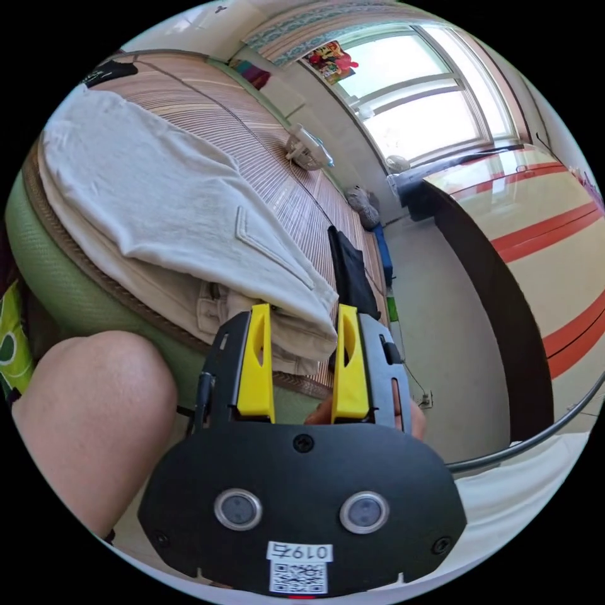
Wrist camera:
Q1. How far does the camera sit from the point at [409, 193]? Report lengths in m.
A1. Roughly 1.471 m.

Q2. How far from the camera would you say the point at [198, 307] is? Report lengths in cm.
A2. Roughly 26.5 cm.

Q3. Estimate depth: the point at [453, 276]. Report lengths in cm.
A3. Roughly 129.0 cm.

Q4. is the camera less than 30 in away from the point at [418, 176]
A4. No.

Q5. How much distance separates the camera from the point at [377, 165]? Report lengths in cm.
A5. Roughly 158.6 cm.

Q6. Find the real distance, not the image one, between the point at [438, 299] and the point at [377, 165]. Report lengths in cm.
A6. Roughly 165.4 cm.

